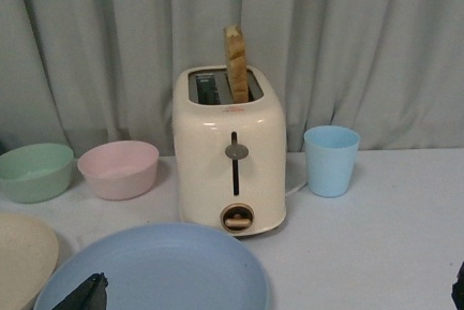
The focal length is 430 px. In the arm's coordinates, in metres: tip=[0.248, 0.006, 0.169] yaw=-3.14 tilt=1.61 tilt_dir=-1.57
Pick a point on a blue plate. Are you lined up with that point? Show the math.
Blue plate: pixel (159, 308)
Going straight down, the gripper lands: below the image
Error right in the image ≈ -0.087 m
Error up in the image ≈ 0.242 m
Image right, in the arm's axes = (cos(yaw), sin(yaw)) = (cos(-3.14), sin(-3.14)) = (-1.000, -0.002)
Image up, in the arm's axes = (-sin(yaw), cos(yaw)) = (0.002, -1.000)
Move = error right × image right + error up × image up = -0.087 × (-1.000, -0.002) + 0.242 × (0.002, -1.000) = (0.087, -0.242) m
Target = tip + move = (0.248, 0.006) + (0.087, -0.242) = (0.335, -0.236) m
Distance to move = √(0.087² + (-0.242)²) = 0.257 m
Lined up (within 0.02 m)? 0.257 ≥ 0.02, so no
